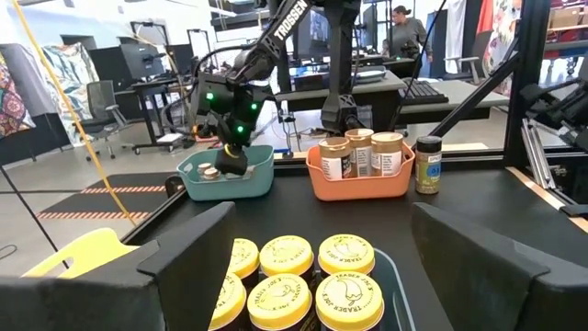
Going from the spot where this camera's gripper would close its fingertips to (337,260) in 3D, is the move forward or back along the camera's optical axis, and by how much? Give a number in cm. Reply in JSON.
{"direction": "forward", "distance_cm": 14.0}

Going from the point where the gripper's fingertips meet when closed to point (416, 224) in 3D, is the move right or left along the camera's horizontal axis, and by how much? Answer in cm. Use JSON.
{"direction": "right", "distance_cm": 3.2}

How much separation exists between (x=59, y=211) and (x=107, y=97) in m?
1.96

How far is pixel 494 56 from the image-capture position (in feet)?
11.82

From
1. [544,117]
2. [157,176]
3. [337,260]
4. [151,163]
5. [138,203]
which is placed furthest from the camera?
[151,163]

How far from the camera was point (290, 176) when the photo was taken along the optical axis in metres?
0.73

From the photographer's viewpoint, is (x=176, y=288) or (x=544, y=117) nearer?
(x=176, y=288)

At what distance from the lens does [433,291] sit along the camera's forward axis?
1.149 ft

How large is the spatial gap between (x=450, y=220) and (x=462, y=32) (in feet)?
16.27

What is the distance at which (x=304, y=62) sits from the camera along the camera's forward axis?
3.426ft

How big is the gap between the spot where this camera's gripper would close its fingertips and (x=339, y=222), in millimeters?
417

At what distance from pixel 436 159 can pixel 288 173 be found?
13.45 inches

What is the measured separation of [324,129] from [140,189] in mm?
2818

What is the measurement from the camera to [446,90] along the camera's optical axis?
1.17 meters

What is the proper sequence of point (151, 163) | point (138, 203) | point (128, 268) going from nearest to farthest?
point (128, 268) < point (138, 203) < point (151, 163)

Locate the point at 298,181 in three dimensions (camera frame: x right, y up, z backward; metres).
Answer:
(0.004, -0.031, -0.700)

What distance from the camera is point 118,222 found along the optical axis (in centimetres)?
237.6

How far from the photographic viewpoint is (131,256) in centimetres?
6.6

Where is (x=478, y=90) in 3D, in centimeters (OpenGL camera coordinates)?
(37.6, 16.1, -61.2)

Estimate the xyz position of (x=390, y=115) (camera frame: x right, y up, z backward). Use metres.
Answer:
(0.332, 0.186, -1.048)

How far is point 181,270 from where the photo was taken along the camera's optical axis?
67 mm

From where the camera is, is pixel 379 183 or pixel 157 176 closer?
pixel 379 183

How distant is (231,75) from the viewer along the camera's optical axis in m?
0.55

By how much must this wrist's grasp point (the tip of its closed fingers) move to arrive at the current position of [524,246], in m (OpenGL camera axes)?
(0.044, 0.000, 0.039)

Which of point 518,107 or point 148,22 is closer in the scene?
point 518,107

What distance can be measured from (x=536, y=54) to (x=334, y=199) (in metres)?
0.47

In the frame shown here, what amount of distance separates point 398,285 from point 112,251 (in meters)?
0.39
